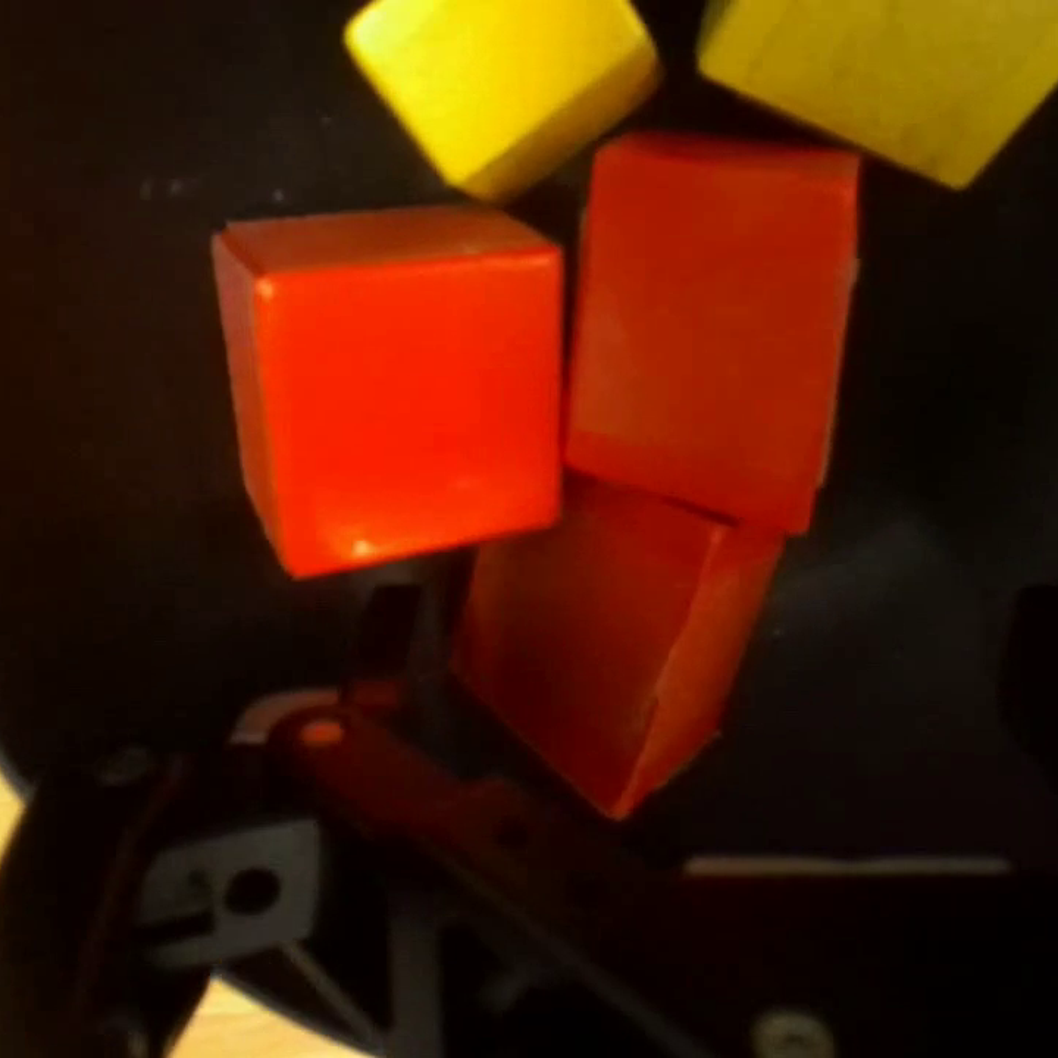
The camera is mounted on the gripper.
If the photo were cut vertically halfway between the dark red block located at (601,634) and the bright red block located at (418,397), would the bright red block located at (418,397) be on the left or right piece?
Left
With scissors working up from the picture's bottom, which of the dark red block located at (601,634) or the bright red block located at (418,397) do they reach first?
The dark red block
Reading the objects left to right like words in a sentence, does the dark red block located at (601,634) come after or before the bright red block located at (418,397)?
After
